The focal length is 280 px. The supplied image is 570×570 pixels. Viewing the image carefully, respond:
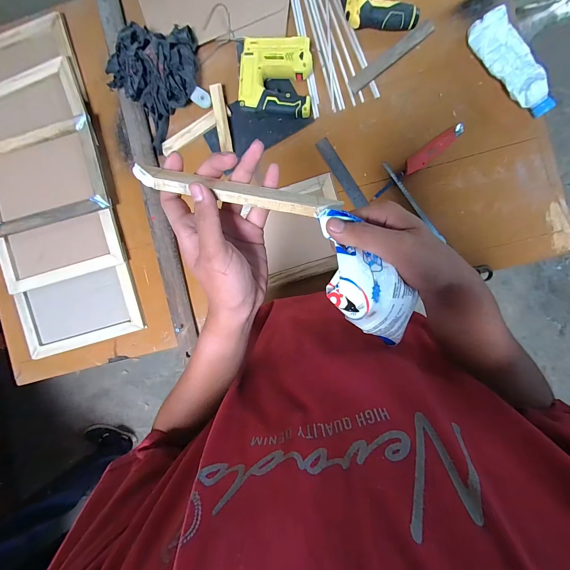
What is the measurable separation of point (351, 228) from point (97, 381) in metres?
1.853

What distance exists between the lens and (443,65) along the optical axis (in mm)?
574

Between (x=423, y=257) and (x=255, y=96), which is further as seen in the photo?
(x=255, y=96)

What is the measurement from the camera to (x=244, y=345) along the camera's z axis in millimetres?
325

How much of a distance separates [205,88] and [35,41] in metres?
0.439

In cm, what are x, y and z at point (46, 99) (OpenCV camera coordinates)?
(-56.5, -44.1, 66.5)

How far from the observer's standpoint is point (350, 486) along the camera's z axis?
0.622ft

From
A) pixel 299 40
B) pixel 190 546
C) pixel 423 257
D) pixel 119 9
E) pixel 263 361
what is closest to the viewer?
pixel 190 546

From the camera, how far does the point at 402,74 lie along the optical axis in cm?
58.7

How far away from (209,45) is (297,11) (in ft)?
0.667

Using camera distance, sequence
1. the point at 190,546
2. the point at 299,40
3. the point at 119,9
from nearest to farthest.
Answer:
the point at 190,546 < the point at 299,40 < the point at 119,9

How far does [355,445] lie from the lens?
215mm

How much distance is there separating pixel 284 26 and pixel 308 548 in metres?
0.834

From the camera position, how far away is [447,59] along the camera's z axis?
1.876 ft

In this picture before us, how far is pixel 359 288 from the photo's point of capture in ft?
0.787

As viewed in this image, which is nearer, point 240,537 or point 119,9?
point 240,537

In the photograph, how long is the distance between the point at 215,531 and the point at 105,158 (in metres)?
0.738

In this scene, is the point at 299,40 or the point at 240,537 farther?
the point at 299,40

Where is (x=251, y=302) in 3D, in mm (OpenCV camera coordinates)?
(-33, 18, 280)

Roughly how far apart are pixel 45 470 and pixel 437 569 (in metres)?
2.006

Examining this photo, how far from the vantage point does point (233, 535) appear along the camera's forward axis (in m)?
0.169

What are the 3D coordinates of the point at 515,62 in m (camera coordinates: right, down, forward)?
(0.445, -0.431, 0.542)

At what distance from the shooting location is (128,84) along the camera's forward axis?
0.592 metres
